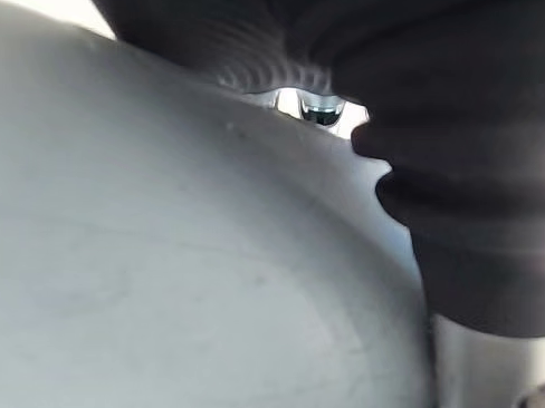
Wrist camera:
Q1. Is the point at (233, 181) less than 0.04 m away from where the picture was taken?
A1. no

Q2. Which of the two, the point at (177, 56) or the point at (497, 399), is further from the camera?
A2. the point at (177, 56)

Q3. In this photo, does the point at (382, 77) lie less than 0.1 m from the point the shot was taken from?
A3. yes

